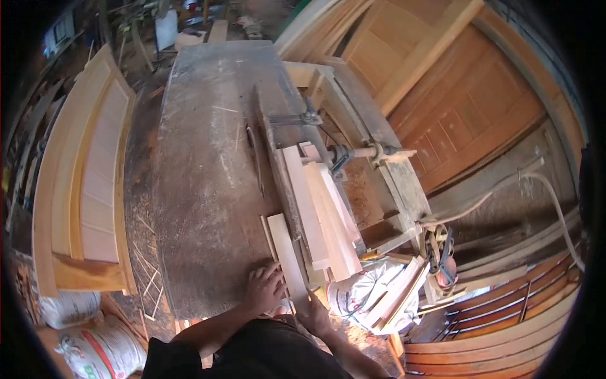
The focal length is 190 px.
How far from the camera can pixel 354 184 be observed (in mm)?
1870

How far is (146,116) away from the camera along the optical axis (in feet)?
5.11

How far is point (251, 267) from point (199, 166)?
38.5 centimetres

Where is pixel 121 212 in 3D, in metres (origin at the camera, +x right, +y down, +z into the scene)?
(-1.461, 0.168, 1.095)

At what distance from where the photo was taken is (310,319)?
1.457ft

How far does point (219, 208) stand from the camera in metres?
0.57

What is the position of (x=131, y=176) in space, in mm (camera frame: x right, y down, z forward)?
(-1568, -155, 1309)

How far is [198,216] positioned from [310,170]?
1.306 ft

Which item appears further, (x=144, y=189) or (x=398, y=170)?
(x=144, y=189)

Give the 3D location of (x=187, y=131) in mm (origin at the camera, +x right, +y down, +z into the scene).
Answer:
(-440, -244, 650)

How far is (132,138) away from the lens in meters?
1.41

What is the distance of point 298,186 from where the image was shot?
24.54 inches

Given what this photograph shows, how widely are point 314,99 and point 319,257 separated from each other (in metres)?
1.27

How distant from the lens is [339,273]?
1.787 feet

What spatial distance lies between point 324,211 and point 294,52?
2.11 metres

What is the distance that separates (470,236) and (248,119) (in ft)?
7.11

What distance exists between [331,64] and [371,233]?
58.10 inches

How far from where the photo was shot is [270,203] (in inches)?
25.07

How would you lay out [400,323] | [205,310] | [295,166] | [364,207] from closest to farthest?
1. [205,310]
2. [295,166]
3. [400,323]
4. [364,207]

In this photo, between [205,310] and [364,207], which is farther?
[364,207]

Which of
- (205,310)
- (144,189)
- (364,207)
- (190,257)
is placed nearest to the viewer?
(205,310)

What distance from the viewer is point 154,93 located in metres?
1.72

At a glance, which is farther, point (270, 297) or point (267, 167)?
point (267, 167)
